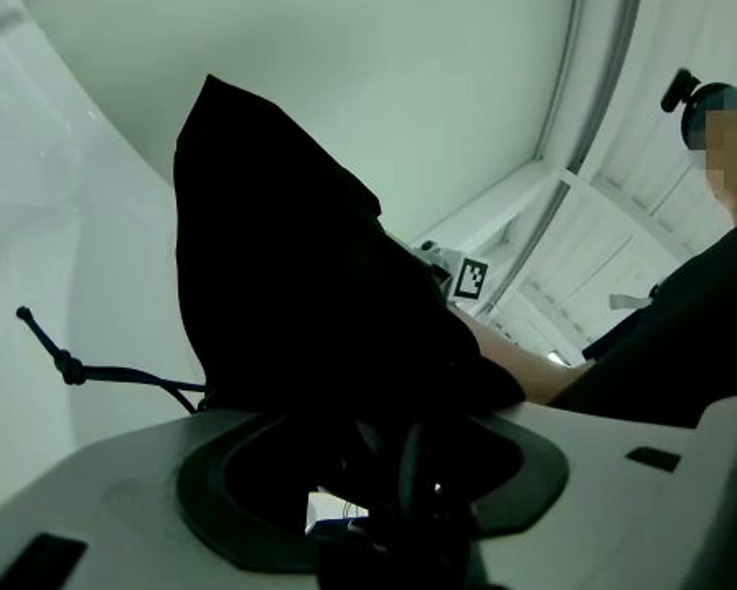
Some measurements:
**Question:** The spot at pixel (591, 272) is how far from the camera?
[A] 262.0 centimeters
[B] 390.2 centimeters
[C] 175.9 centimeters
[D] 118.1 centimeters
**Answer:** [C]

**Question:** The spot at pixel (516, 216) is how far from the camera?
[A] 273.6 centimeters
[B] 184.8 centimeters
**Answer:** [B]

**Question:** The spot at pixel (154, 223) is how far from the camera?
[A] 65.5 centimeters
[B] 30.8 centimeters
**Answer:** [B]

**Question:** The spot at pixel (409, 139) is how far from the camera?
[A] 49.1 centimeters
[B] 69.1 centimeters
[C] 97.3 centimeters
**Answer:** [B]

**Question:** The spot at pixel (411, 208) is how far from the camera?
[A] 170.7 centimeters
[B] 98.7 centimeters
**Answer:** [B]

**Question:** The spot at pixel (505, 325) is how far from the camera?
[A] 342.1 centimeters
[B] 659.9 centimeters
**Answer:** [A]

